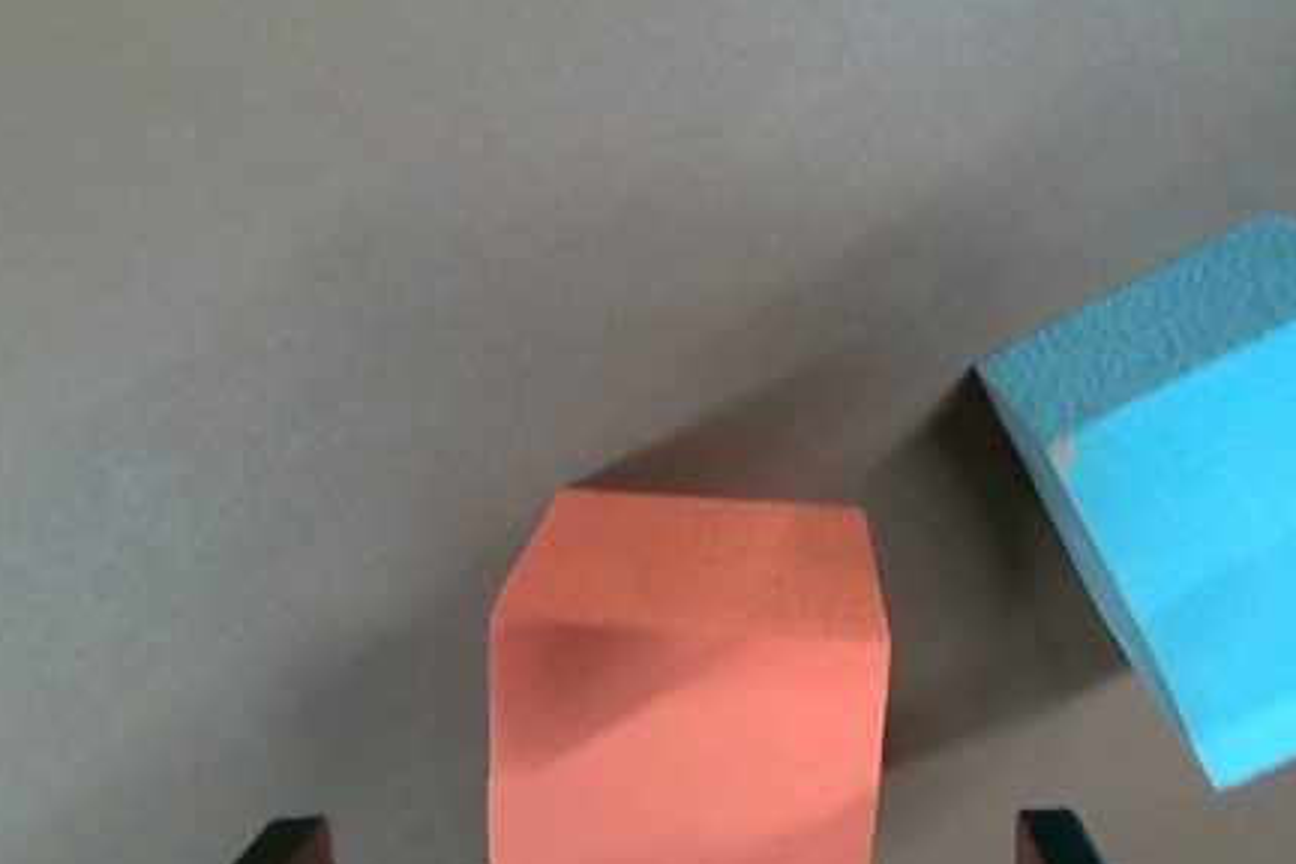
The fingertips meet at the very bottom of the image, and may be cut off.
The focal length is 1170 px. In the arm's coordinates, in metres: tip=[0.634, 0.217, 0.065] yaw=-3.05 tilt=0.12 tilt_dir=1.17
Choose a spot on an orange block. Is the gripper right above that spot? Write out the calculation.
Orange block: pixel (691, 775)
Going straight down, the gripper lands at: (684, 793)
Error right in the image ~ 0.001 m
Error up in the image ~ 0.003 m
Image right, in the arm's axes = (cos(yaw), sin(yaw)) = (cos(-3.05), sin(-3.05)) = (-0.996, -0.091)
Image up, in the arm's axes = (-sin(yaw), cos(yaw)) = (0.091, -0.996)
Move = error right * image right + error up * image up = 0.001 * (-0.996, -0.091) + 0.003 * (0.091, -0.996) = (-0.001, -0.003) m
New position = tip + move = (0.634, 0.217) + (-0.001, -0.003) = (0.633, 0.214) m
Length of the move = sqrt((-0.001)**2 + (-0.003)**2) = 0.003 m
Lined up (within 0.02 m)? 0.003 < 0.02, so yes
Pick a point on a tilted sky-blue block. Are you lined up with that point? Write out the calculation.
Tilted sky-blue block: pixel (1288, 493)
Going straight down, the gripper lands at: (684, 793)
Error right in the image ~ 0.087 m
Error up in the image ~ 0.045 m
Image right, in the arm's axes = (cos(yaw), sin(yaw)) = (cos(-3.05), sin(-3.05)) = (-0.996, -0.091)
Image up, in the arm's axes = (-sin(yaw), cos(yaw)) = (0.091, -0.996)
Move = error right * image right + error up * image up = 0.087 * (-0.996, -0.091) + 0.045 * (0.091, -0.996) = (-0.083, -0.053) m
New position = tip + move = (0.634, 0.217) + (-0.083, -0.053) = (0.551, 0.164) m
Length of the move = sqrt((-0.083)**2 + (-0.053)**2) = 0.098 m
Lined up (within 0.02 m)? 0.098 >= 0.02, so no
